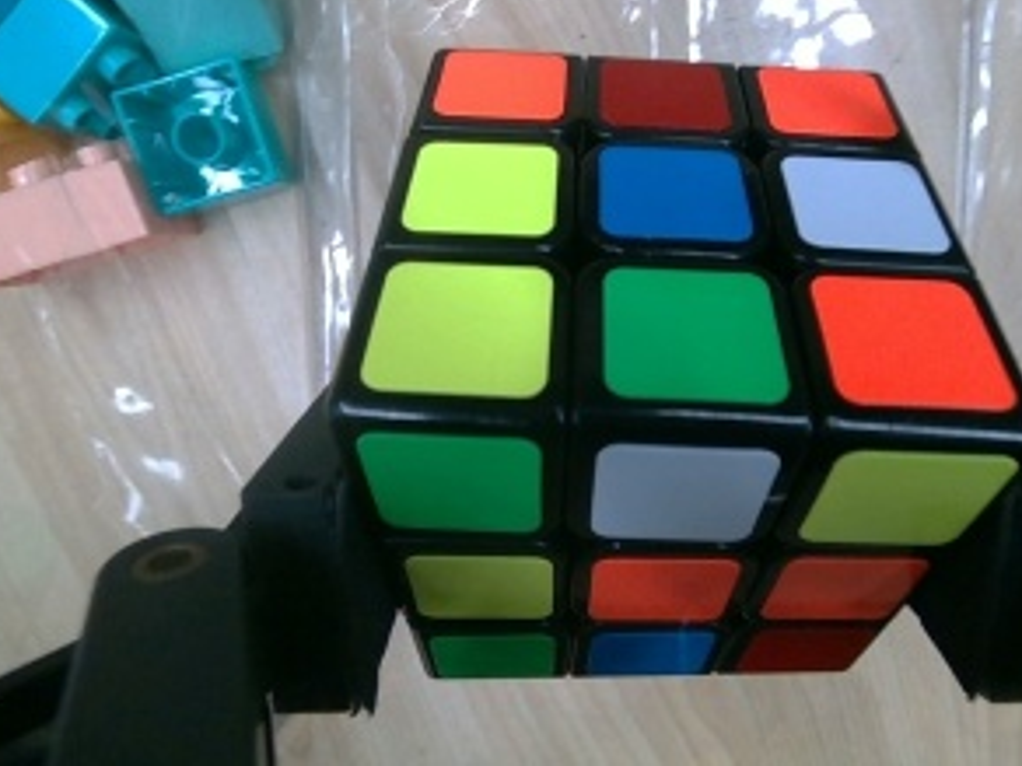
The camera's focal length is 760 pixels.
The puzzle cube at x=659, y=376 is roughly 6.0 centimetres across.
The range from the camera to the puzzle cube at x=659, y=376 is 6.7 centimetres.
